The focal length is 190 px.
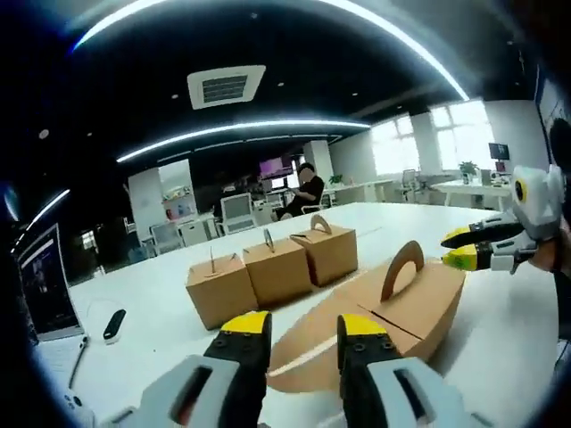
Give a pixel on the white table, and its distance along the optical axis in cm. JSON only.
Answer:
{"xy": [152, 303], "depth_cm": 32.6}

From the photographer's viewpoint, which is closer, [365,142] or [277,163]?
[277,163]

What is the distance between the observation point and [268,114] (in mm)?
3189

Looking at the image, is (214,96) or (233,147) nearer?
(214,96)

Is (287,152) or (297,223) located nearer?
(297,223)

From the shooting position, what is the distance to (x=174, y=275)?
49.7 centimetres

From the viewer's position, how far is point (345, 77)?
2138mm

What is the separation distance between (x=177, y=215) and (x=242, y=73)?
287.1 centimetres

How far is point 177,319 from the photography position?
0.881 feet

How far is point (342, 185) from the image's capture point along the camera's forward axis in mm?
4414

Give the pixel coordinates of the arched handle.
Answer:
(403, 267)

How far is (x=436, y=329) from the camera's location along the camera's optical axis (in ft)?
0.31

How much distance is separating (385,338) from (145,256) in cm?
485.9

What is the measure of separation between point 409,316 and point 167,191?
4.22 meters

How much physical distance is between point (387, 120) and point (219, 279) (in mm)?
5712

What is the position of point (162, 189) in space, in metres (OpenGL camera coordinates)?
(-2.830, 0.828, -3.092)

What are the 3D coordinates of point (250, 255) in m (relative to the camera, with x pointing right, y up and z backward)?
(-0.082, -0.044, -0.306)

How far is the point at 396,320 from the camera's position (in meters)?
0.11

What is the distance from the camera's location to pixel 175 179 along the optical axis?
10.578 ft
